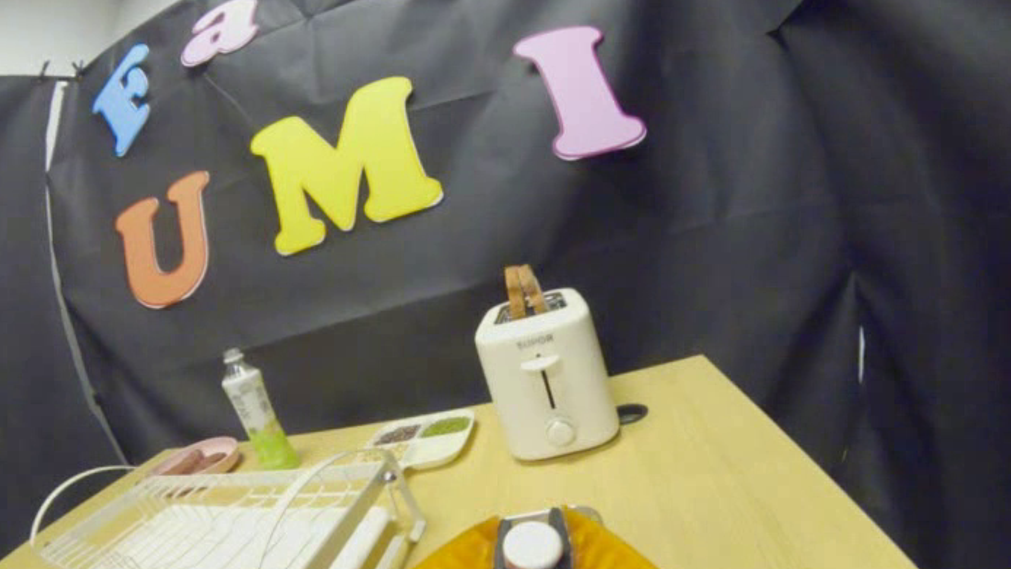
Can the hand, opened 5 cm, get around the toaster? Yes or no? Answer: No
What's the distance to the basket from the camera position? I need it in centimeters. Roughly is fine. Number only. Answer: 34
